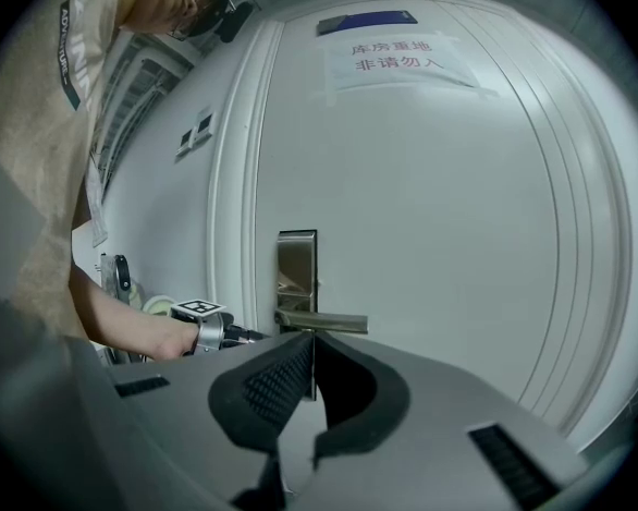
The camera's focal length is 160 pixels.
Compute the depth of point x=457, y=315 in camera coordinates. A rough figure will do. Answer in a sentence. That's 196 millimeters.
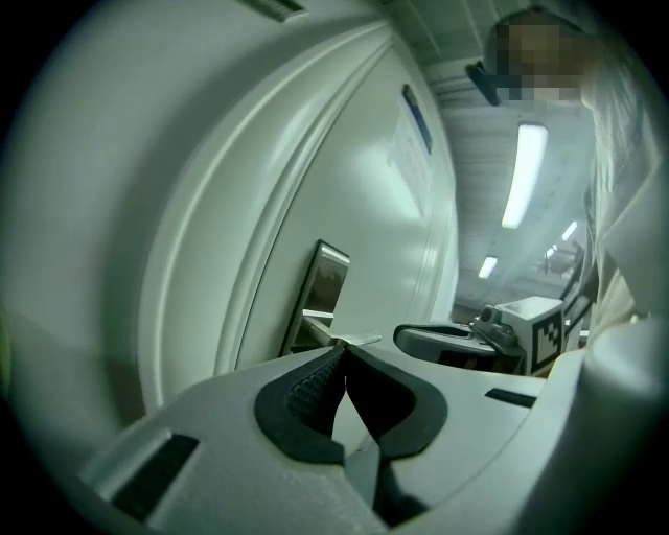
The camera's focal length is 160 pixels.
Compute the depth of point x=291, y=122 in camera coordinates. A rough figure will do. Answer in a sentence. That's 135 millimeters.
